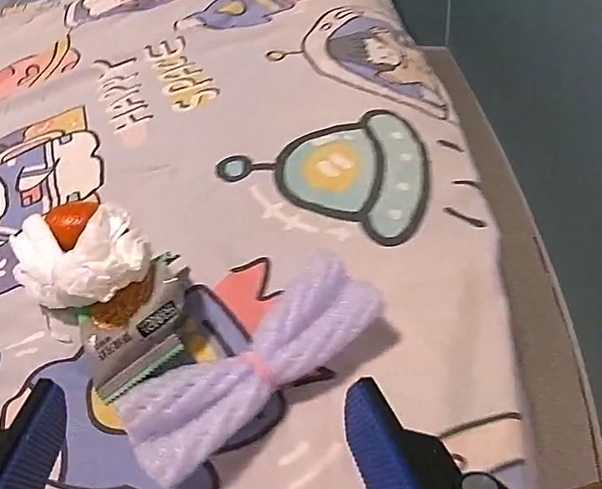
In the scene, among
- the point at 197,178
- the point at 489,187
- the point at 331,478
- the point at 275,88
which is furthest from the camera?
the point at 489,187

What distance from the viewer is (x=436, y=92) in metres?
0.53

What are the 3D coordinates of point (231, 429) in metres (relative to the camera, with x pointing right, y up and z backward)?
(-0.030, -0.086, -0.222)

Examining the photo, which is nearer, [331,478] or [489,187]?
[331,478]

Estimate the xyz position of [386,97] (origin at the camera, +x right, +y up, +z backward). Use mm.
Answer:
(85, 140, -469)

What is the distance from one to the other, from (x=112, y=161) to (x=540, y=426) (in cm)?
72.5

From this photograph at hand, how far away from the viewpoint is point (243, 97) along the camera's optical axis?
0.47 metres

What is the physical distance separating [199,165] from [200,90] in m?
0.13

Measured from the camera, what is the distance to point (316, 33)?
0.57m

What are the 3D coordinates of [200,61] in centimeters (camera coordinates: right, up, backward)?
(-10.9, 20.8, -53.7)

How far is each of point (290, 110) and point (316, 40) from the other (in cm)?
16.2

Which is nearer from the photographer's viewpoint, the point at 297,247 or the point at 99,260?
the point at 99,260

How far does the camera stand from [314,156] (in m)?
0.40

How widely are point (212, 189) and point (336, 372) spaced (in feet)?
0.59

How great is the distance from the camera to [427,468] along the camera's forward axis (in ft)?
0.28

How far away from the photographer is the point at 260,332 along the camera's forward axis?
0.26 m

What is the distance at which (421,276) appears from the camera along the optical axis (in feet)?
1.03

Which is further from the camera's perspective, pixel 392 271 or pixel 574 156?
pixel 574 156

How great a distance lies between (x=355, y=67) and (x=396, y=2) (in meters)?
1.19

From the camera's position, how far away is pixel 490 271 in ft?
1.04

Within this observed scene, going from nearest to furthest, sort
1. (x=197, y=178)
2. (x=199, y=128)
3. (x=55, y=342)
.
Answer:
(x=55, y=342) < (x=197, y=178) < (x=199, y=128)

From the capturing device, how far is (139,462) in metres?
0.21

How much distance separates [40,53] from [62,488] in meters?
0.65
